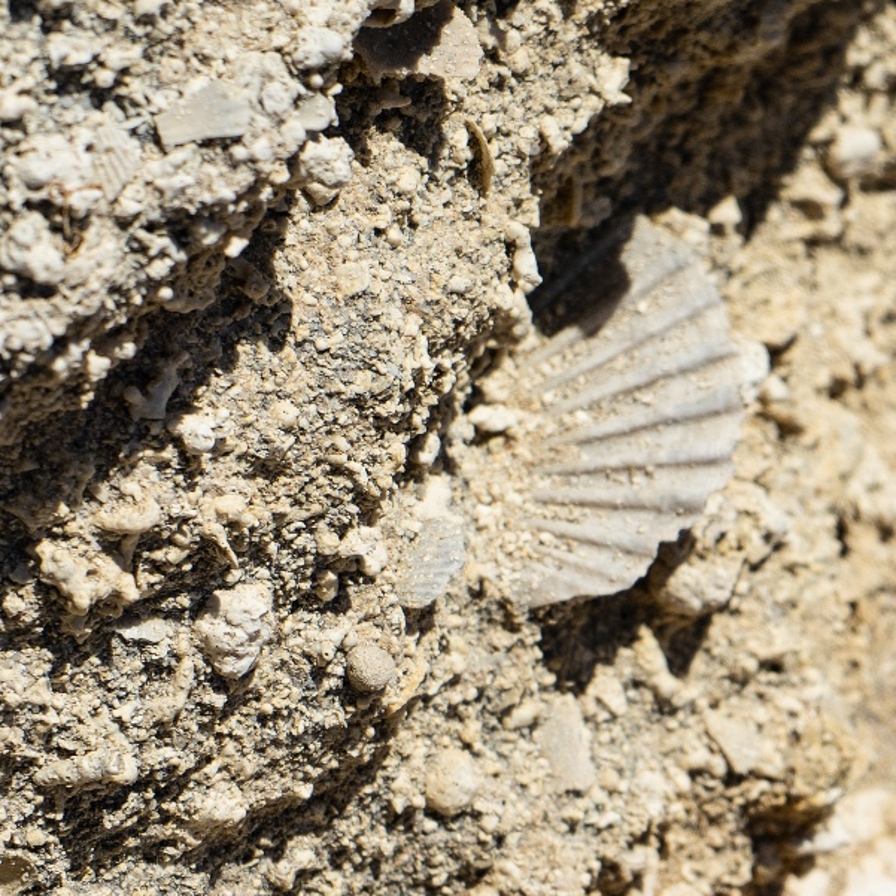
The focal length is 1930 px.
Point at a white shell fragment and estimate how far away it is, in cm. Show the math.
Pixel: (617, 422)
Endpoints: (559, 601), (674, 239)
Size in pixels = √((674 − 559)² + (601 − 239)²) = 380 px
Physical size ≈ 4.2 cm
Depth = focal length × physical size ÷ size in pixels = 1930 × 4.2 ÷ 380 = 21.3 cm
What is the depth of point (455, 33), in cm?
19.1
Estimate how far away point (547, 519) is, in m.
0.21
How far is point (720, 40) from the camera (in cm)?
21.5
